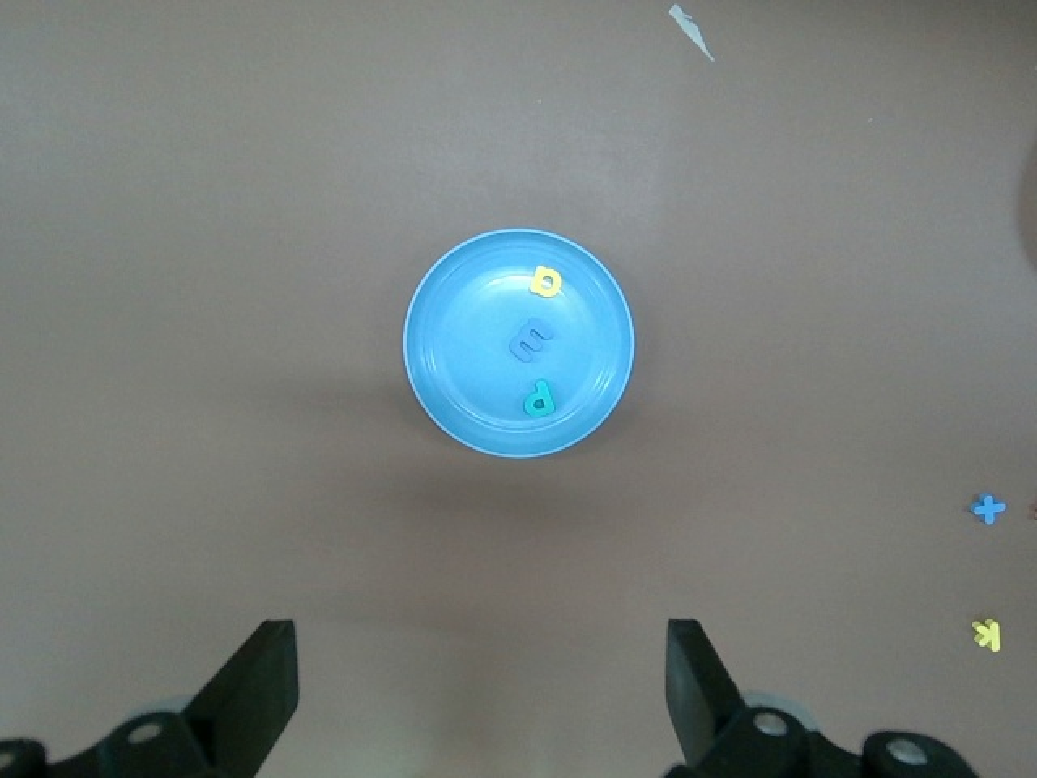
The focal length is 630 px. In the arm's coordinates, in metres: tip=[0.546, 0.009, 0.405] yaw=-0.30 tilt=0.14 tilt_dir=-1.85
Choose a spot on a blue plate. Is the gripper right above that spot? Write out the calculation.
Blue plate: at (470, 308)
Going straight down, the gripper lands at: (510, 362)
Error right in the image ≈ -0.034 m
Error up in the image ≈ 0.048 m
Image right, in the arm's axes = (cos(yaw), sin(yaw)) = (cos(-0.30), sin(-0.30)) = (0.955, -0.296)
Image up, in the arm's axes = (-sin(yaw), cos(yaw)) = (0.296, 0.955)
Move = error right × image right + error up × image up = -0.034 × (0.955, -0.296) + 0.048 × (0.296, 0.955) = (-0.018, 0.056) m
Target = tip + move = (0.546, 0.009) + (-0.018, 0.056) = (0.528, 0.065) m
Length of the move = √((-0.018)² + 0.056²) = 0.059 m
Lined up (within 0.02 m)? 0.059 ≥ 0.02, so no
